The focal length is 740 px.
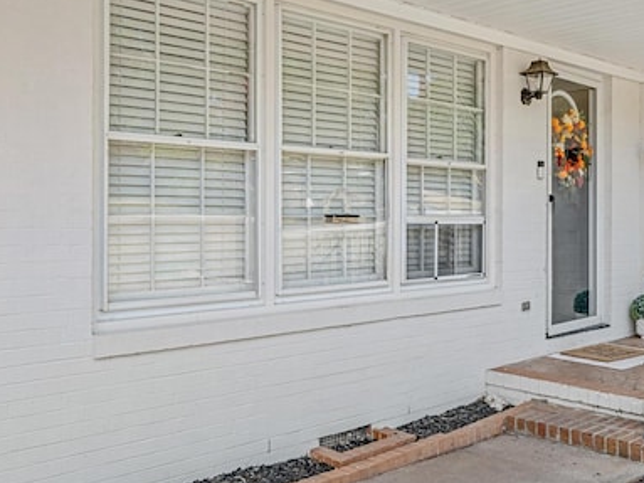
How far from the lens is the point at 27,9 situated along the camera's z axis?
3133 millimetres

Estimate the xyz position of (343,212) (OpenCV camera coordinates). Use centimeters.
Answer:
(13, -17, 446)

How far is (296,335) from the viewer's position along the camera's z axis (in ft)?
13.3

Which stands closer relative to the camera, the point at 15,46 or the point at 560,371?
the point at 15,46

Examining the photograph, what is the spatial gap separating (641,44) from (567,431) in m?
3.02

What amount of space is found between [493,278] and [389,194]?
3.86 feet

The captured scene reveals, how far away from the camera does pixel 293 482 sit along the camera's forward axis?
3.72 m

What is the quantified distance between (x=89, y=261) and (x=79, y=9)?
1.11m

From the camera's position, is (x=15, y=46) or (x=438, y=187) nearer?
(x=15, y=46)

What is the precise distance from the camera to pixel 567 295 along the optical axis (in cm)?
619

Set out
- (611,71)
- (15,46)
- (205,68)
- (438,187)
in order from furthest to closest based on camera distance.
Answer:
(611,71) > (438,187) > (205,68) > (15,46)

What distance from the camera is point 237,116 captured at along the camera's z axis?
155 inches

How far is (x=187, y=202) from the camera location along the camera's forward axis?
148 inches

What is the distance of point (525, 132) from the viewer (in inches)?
217

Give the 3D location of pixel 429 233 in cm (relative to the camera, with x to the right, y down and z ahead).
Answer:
(73, -6, 497)

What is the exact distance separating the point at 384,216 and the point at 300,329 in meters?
1.02

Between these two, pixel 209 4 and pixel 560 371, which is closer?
pixel 209 4

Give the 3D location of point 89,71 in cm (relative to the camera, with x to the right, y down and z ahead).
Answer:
(-102, -75, 331)

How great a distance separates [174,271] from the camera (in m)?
3.74

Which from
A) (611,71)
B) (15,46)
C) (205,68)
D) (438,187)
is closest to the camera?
(15,46)

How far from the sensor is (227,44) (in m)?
3.89

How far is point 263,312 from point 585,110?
385cm

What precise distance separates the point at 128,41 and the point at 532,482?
295 centimetres
